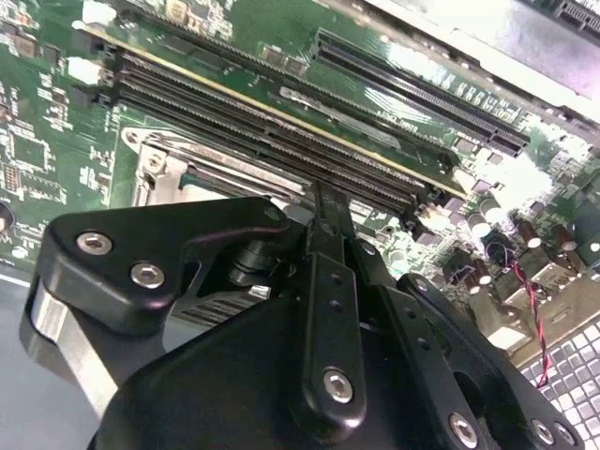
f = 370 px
Operator: I'd like the distance from the camera to the point at (452, 433). [m] Reply in plain English.
Robot: Looking through the camera, the point at (452, 433) is about 0.063 meters away.
Operator: Would you say the point at (54, 153) sits under 0.08 meters away from the camera? Yes or no?
Robot: no
Operator: Which object, the point at (88, 330) or the point at (395, 103), has more distance to the camera? Reply in plain English.
Robot: Comparing the point at (395, 103) and the point at (88, 330), the more distant object is the point at (395, 103).
